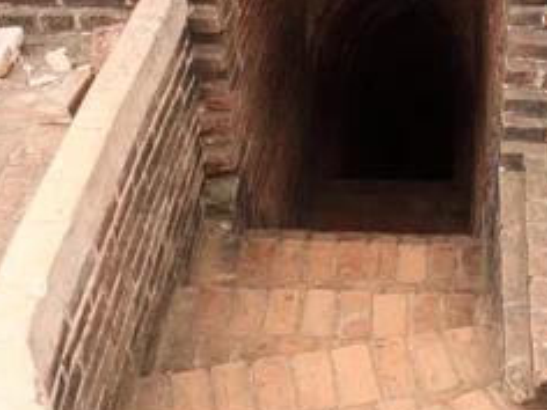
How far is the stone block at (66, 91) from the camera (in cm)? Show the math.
Edge pixels: (81, 64), (49, 125)
Actual size ~ 32.4 cm
Apparent size = sqrt((81 - 49)**2 + (125 - 64)**2) = 69 px
Focal length ~ 890 px
Depth = focal length * actual size / apparent size = 890 * 32.4 / 69 = 417.9 cm
